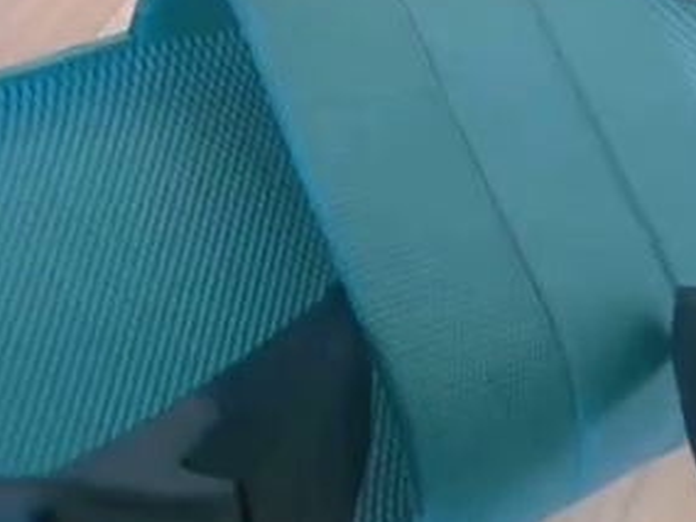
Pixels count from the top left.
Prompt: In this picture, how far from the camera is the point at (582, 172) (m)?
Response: About 0.111 meters.

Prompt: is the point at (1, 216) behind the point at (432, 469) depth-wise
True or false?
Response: True.

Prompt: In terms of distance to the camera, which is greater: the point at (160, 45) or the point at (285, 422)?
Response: The point at (160, 45).

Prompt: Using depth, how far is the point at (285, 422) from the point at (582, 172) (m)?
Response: About 0.059 meters.

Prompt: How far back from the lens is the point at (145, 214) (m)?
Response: About 0.127 meters.

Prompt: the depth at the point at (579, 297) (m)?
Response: About 0.104 meters.

